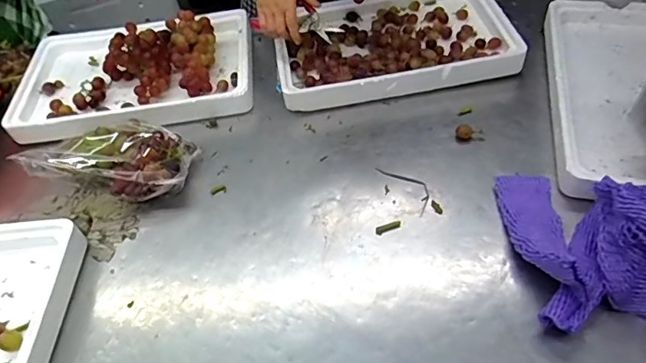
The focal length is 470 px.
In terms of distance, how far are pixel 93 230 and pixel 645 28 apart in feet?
3.731

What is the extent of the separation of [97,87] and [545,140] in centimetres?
90.7

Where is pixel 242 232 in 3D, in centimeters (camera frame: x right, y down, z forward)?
(-13.0, 8.1, 77.4)

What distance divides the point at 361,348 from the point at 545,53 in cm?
73.2

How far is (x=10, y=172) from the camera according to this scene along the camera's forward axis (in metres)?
0.949

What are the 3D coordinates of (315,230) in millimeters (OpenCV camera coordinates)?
(-11, 78, 760)

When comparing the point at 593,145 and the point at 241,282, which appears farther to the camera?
the point at 593,145

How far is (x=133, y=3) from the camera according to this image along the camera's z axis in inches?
81.72

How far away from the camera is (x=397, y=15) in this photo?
1.111 metres

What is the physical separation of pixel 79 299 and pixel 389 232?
0.481 metres

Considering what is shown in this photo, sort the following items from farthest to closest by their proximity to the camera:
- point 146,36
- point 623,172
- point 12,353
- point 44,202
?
point 146,36
point 44,202
point 623,172
point 12,353

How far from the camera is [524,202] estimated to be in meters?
0.728

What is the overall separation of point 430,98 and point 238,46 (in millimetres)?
462

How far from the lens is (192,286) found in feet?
2.359

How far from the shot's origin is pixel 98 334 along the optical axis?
2.247 ft

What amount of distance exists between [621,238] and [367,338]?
13.65 inches

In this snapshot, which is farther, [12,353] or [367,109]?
[367,109]

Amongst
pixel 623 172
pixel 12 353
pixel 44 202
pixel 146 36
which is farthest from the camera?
pixel 146 36

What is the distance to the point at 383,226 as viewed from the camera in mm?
749

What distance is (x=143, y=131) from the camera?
2.687ft

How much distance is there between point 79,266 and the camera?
0.755 metres

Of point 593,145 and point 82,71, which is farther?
point 82,71

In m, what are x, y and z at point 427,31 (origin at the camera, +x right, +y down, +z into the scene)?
(0.238, -0.339, 1.061)
